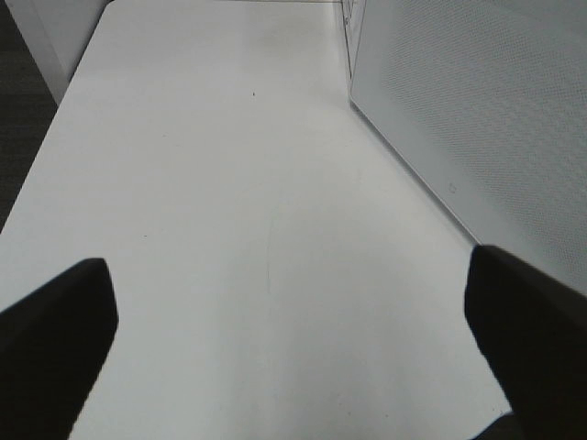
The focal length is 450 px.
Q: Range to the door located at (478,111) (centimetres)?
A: 36.1cm
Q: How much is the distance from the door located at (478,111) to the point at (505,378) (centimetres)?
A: 29.5cm
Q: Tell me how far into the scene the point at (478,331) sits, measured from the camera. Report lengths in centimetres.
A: 11.8cm
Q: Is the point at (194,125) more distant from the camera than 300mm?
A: yes
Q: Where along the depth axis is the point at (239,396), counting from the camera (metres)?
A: 0.345m
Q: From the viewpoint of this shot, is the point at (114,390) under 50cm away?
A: yes
